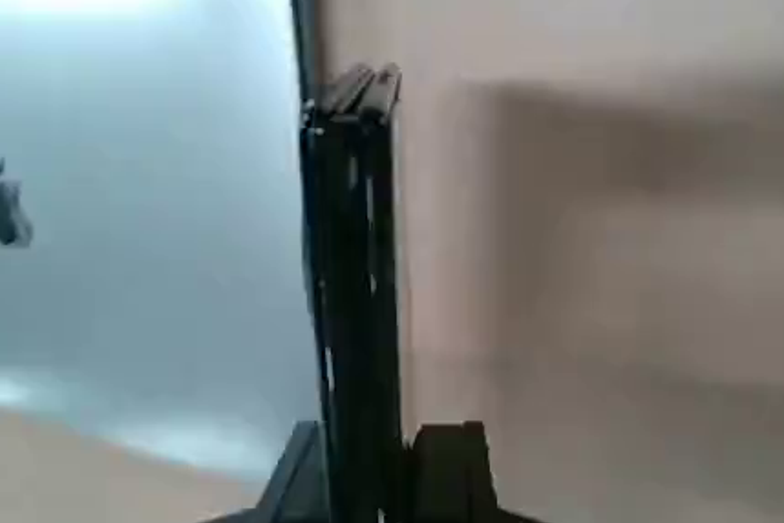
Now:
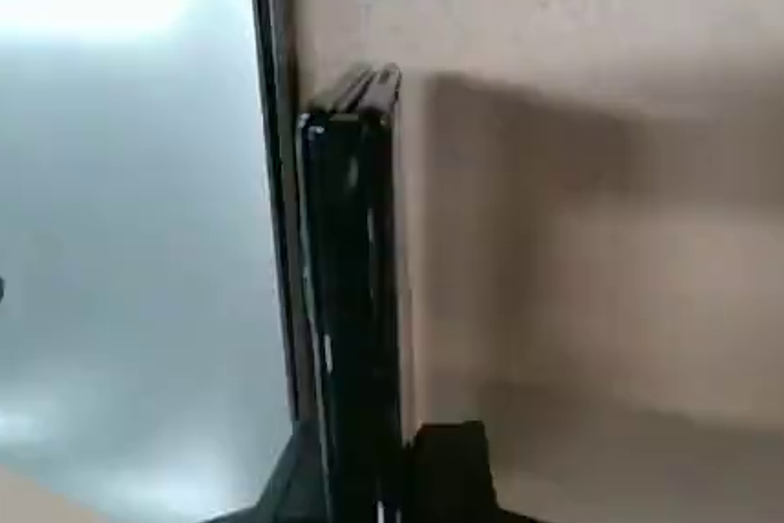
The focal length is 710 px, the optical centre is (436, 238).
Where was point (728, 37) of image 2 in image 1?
out of view
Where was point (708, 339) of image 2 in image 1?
[708, 213]
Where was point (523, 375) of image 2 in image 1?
[542, 267]
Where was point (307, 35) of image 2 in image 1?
out of view
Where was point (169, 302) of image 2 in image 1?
[200, 232]
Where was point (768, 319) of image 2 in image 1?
[761, 189]
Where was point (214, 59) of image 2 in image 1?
out of view
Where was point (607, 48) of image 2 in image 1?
out of view
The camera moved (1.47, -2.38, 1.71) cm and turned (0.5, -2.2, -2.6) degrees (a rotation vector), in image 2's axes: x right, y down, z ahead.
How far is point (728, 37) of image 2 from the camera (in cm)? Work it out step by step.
In image 1: out of view, so can't triangulate
Estimated depth ≈ 13.9 cm
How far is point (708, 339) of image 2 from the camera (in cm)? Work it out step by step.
In image 1: (708, 213)
Lens distortion: small
Without the rotation = (708, 213) rotated by (-0.5, 2.2, 2.6) degrees = (740, 232)
Disparity in y = 232 - 339 = -107 px
Pixels from centre = 232 - 238 = -6 px
Depth = (focal length · move down - pixels from centre · move ahead) / disparity = (710 · (-2.38) - (-6) · 1.71) / (-107) = (-1689.8 - (-10.26)) / (-107) = -1679.54 / (-107) = 15.7 cm
